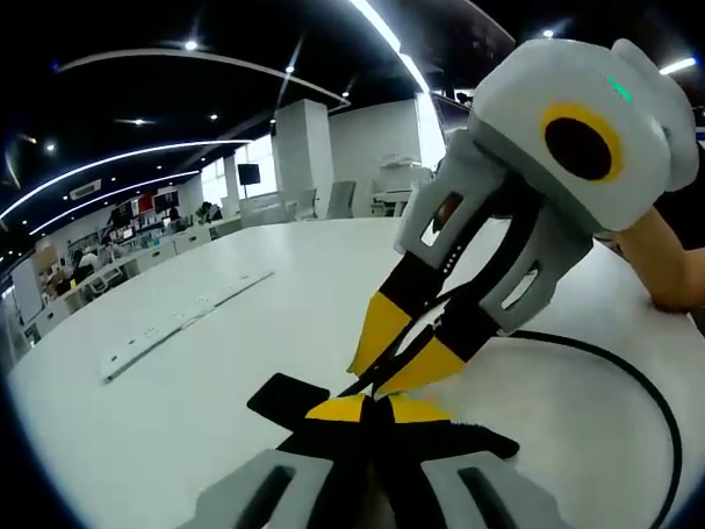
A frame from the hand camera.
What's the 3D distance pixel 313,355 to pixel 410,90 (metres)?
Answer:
About 5.0 m, straight-line.
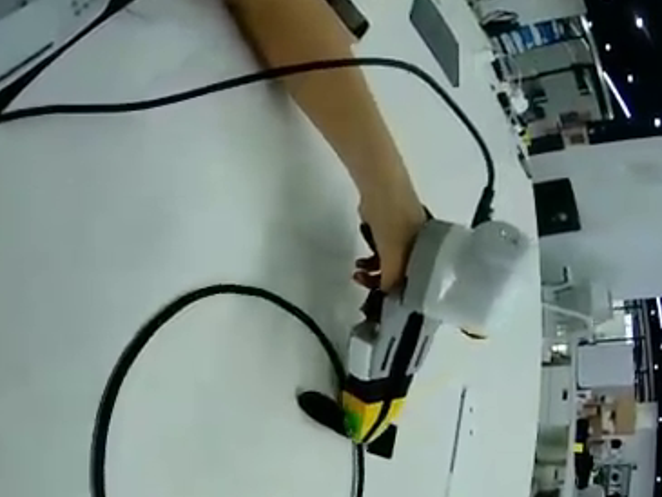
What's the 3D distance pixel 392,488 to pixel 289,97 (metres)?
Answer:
About 0.4 m, straight-line.
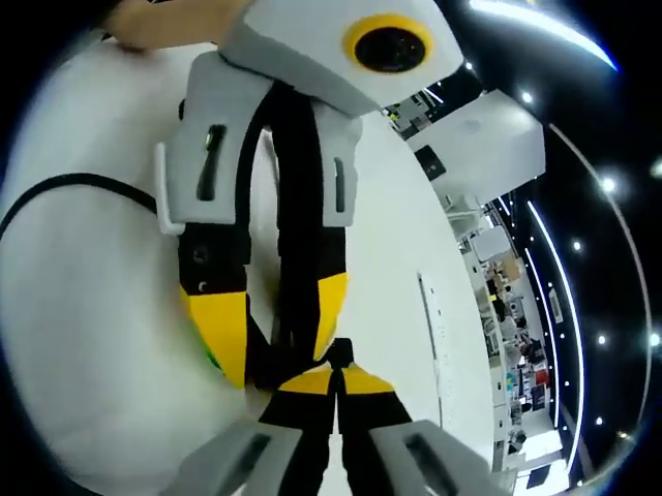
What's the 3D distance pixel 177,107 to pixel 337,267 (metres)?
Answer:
About 0.2 m, straight-line.
